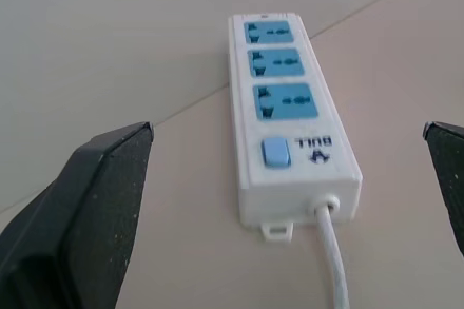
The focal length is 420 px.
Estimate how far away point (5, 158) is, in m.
0.26
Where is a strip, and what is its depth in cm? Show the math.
Position in the image: (289, 114)
Endpoints: (234, 122), (337, 114)
Span in pixels = √((337 - 234)² + (122 - 114)²) = 103 px
Actual span ≈ 5.5 cm
Depth = focal length · actual span / span in pixels = 420 · 5.5 / 103 = 22.4 cm
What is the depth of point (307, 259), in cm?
19.6
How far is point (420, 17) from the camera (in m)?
0.39
